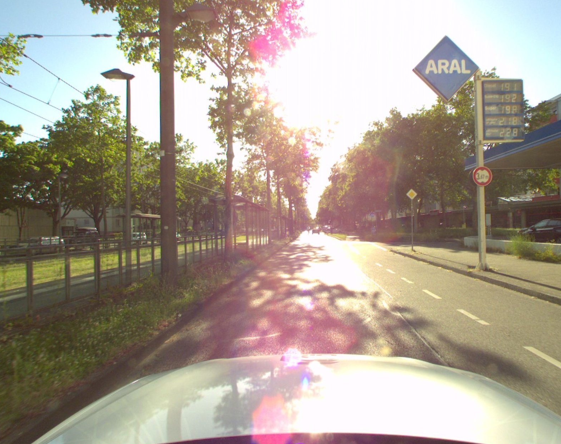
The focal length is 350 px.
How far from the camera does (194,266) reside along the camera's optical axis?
11.2m

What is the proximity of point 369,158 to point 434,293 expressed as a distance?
38.0 metres

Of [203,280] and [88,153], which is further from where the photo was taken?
[88,153]

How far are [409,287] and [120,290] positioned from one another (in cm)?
642

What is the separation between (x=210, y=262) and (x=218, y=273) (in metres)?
3.30

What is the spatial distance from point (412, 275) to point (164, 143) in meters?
7.73

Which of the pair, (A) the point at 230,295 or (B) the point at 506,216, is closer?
(A) the point at 230,295

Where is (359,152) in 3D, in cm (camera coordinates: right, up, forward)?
(1203, 1023, 5108)

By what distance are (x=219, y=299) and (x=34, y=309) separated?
3429 mm

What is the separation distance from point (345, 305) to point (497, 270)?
5.92m

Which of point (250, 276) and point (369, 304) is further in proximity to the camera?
point (250, 276)

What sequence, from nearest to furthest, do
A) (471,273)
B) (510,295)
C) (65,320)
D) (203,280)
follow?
(65,320)
(510,295)
(203,280)
(471,273)

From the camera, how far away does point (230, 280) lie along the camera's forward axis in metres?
9.42

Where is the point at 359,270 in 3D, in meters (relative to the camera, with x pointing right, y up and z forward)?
(2.75, -1.65, 11.70)

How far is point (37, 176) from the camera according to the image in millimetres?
34999

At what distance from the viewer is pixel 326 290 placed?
829 cm

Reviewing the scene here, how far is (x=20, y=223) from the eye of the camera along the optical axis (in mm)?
45559

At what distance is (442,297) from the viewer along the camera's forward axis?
7.12 metres

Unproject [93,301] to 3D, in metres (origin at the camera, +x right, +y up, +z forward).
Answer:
(-3.14, -1.33, 6.07)

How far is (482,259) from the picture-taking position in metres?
12.7

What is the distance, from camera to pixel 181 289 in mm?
7367

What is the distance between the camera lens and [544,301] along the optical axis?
648 centimetres

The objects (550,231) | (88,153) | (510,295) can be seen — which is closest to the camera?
(510,295)
